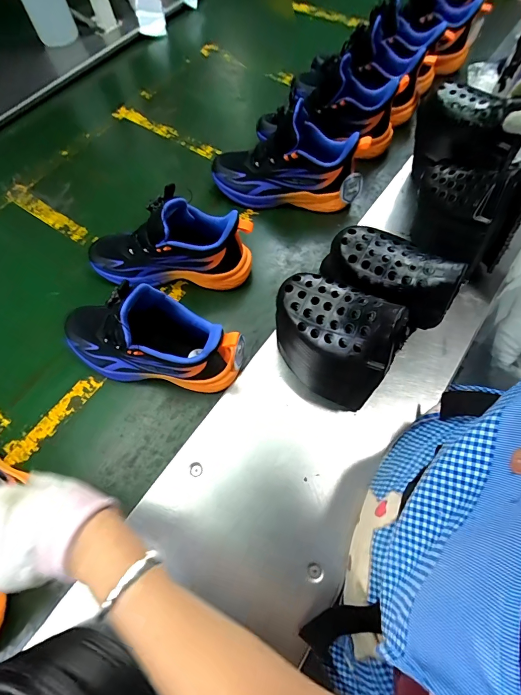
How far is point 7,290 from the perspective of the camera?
0.593 m

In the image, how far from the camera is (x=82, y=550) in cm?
27.1

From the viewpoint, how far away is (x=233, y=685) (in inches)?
8.95

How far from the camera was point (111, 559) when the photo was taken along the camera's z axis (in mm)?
269

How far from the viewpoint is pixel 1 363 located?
542 mm

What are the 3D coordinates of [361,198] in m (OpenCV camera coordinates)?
(0.191, -0.283, 0.670)

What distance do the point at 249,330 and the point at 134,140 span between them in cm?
97.6

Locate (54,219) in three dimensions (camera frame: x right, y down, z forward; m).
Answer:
(-0.391, -0.242, 0.669)

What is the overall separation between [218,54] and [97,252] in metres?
0.721

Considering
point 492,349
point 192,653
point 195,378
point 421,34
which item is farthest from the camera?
point 421,34

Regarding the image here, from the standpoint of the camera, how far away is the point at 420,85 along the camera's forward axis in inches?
30.45

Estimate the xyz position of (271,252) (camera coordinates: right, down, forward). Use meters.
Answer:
(0.020, -0.167, 0.619)

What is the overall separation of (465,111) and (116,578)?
2.185ft

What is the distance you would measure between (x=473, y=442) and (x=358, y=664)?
10.37 inches

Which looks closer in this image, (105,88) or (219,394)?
(219,394)

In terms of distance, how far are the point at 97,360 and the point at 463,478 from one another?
0.446 meters

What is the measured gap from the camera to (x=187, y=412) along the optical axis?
0.488 m

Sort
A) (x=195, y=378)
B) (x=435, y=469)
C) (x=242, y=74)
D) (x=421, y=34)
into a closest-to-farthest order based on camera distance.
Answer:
(x=435, y=469), (x=195, y=378), (x=421, y=34), (x=242, y=74)

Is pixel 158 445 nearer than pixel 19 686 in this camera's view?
No

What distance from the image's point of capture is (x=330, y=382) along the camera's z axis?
1.406 feet

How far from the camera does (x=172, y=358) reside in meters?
0.427

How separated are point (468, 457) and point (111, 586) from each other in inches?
11.02
